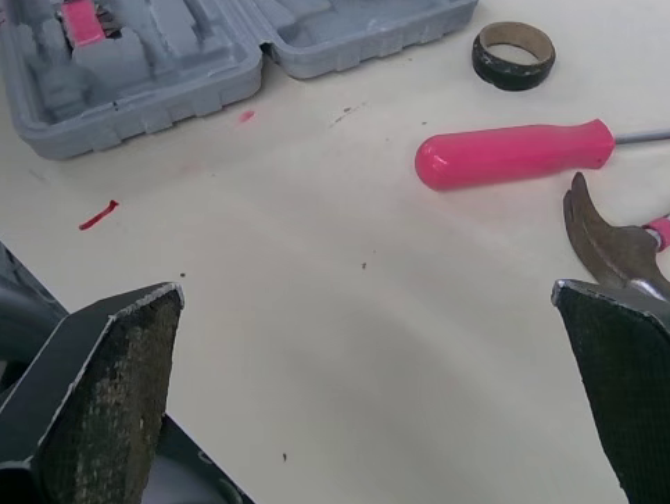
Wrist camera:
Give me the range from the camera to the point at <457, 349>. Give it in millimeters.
Somewhere near 206 mm.
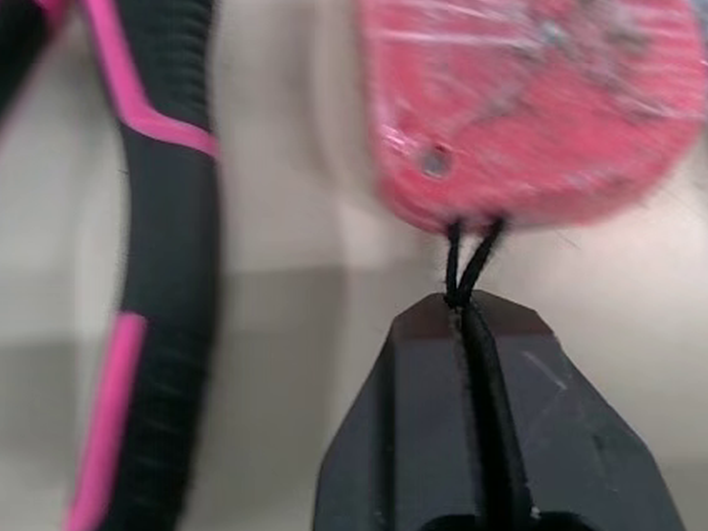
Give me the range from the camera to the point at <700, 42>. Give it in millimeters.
Somewhere near 100 mm.
